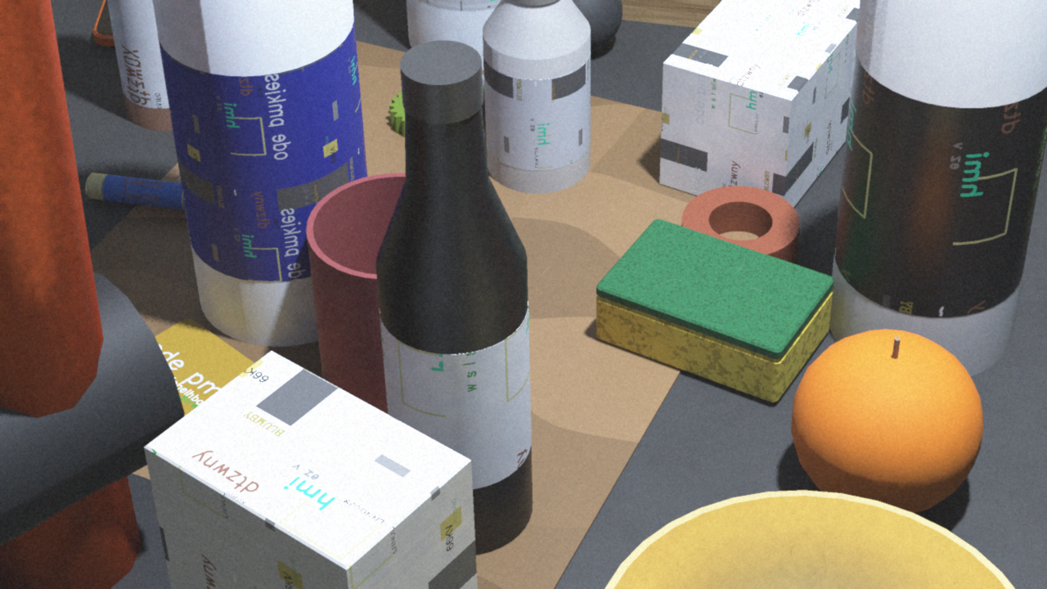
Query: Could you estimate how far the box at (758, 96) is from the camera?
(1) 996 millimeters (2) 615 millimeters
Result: 1
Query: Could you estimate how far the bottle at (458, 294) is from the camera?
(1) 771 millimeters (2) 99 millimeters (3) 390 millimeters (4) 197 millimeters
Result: 1
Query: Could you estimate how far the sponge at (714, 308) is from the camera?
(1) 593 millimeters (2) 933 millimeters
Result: 2
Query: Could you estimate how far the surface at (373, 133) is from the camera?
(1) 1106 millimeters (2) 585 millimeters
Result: 1
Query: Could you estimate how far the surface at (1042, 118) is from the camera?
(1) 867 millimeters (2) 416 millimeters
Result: 1
